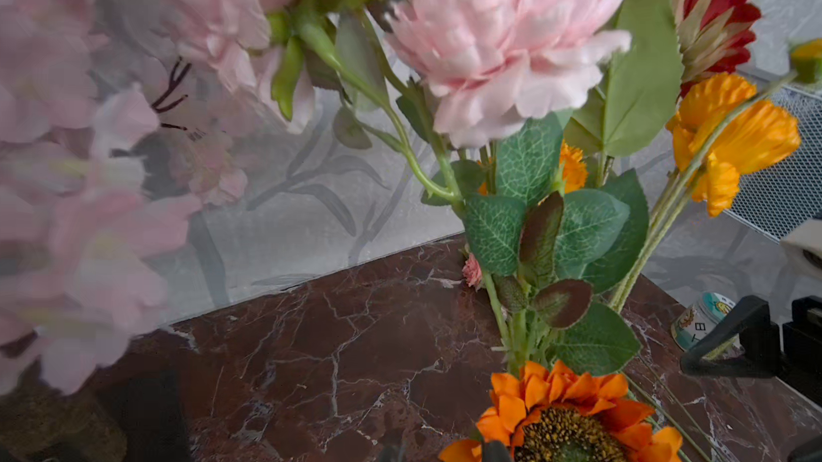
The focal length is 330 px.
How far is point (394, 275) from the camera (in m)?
0.582
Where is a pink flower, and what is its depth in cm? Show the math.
Position in the image: (506, 46)
Endpoints: (404, 60), (605, 60)
Size in pixels = 605 - 404 = 201 px
Actual size ~ 5.8 cm
Depth = focal length * actual size / size in pixels = 330 * 5.8 / 201 = 9.5 cm
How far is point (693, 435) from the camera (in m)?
0.488
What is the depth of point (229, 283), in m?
0.477
